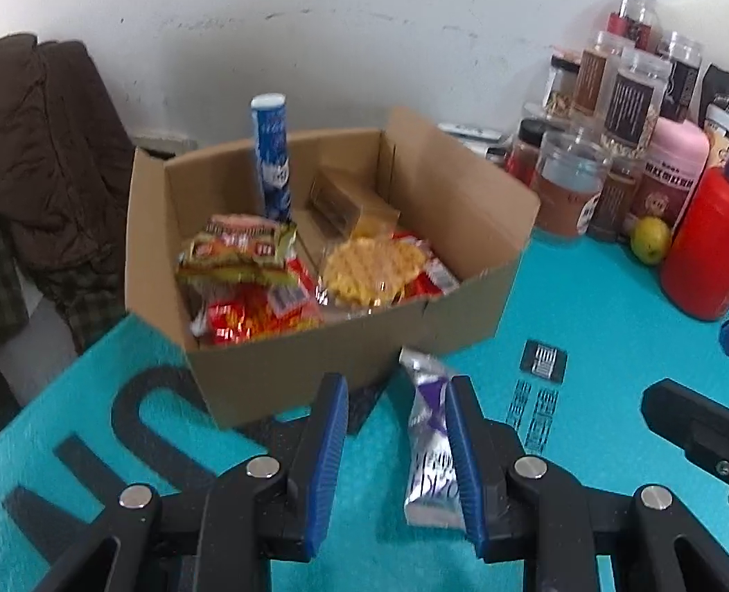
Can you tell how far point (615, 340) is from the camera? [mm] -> 342 millimetres
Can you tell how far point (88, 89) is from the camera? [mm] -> 625 millimetres
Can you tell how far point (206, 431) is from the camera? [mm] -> 266 millimetres
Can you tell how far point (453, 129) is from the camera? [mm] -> 566 millimetres
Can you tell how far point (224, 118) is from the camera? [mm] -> 770 millimetres
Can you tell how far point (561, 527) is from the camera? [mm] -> 59 millimetres
